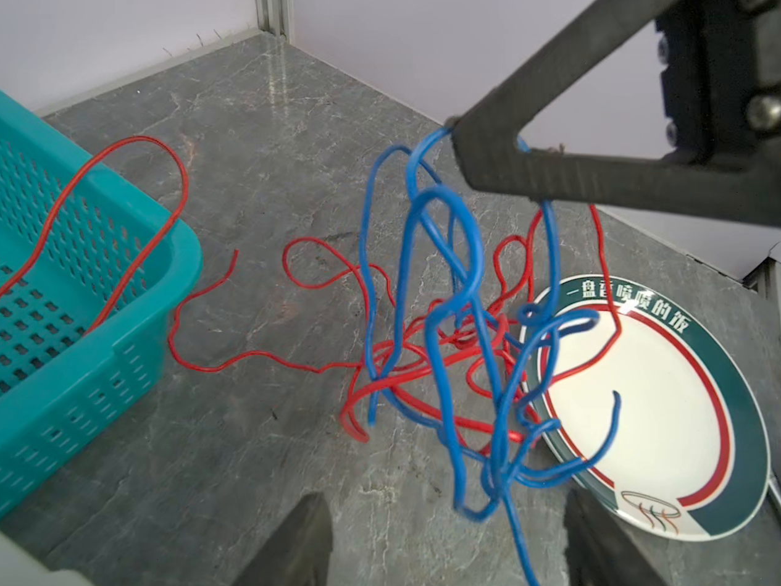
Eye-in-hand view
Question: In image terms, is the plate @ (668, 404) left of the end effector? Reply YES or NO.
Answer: NO

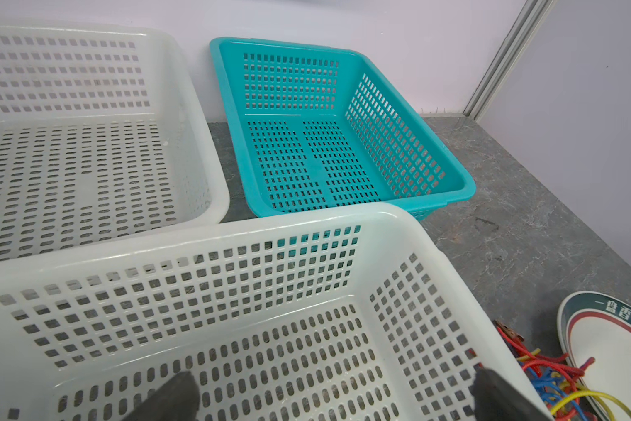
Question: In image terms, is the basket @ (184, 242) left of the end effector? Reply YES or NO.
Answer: YES

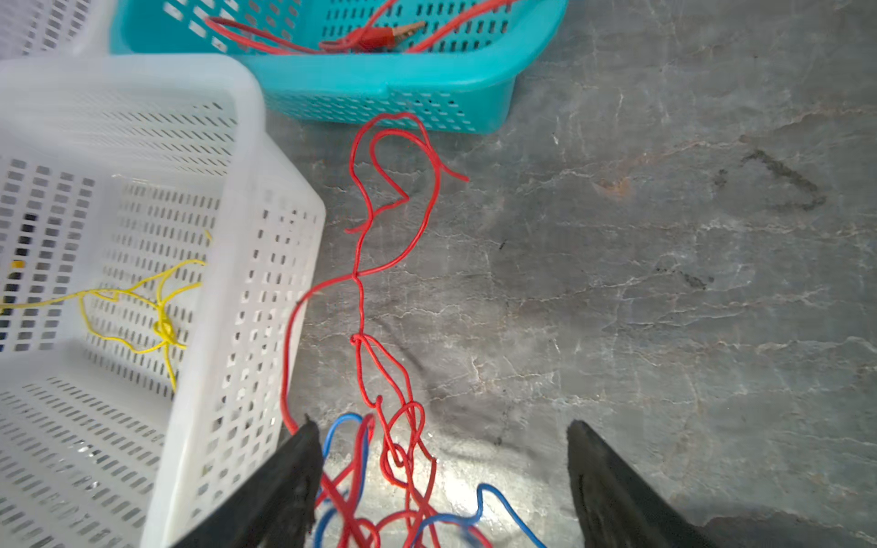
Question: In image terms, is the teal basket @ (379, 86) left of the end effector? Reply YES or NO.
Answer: YES

